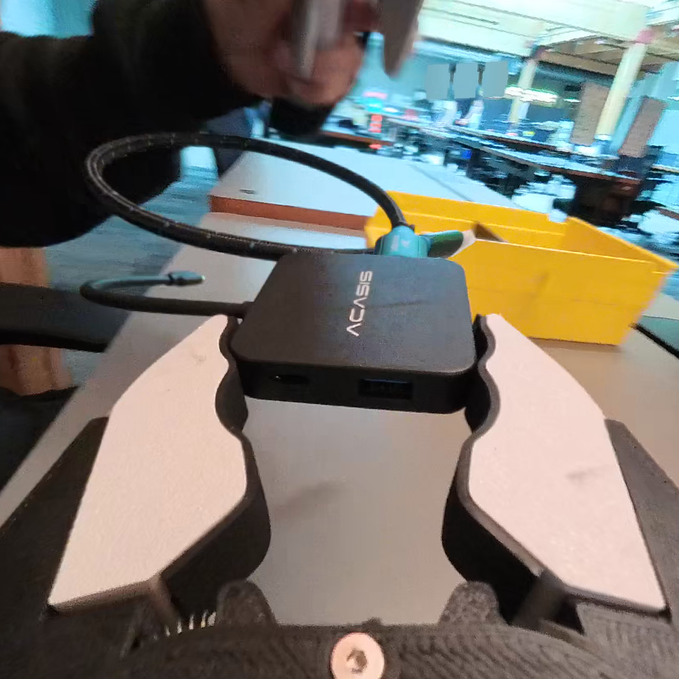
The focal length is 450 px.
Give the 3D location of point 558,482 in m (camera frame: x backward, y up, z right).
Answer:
(-0.074, -0.024, 0.037)

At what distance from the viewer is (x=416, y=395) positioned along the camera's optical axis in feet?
0.343

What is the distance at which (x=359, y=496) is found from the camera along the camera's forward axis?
0.846 feet

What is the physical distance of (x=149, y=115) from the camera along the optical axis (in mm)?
310

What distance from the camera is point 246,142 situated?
21.7cm

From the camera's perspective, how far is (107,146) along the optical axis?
175mm

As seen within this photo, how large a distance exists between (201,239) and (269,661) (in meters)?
0.133

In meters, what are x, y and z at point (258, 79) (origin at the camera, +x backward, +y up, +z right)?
(-0.277, 0.156, -0.048)

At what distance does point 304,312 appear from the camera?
0.121 meters

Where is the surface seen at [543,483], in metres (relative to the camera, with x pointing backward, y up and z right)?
(-0.074, -0.024, 0.034)

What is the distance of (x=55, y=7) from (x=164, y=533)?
6186mm

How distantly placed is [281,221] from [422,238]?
0.638 metres

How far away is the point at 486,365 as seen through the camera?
10.2 centimetres

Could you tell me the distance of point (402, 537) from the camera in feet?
0.776

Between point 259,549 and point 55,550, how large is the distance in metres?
0.030

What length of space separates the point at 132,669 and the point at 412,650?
3.1 centimetres

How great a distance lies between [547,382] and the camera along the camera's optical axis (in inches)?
3.81
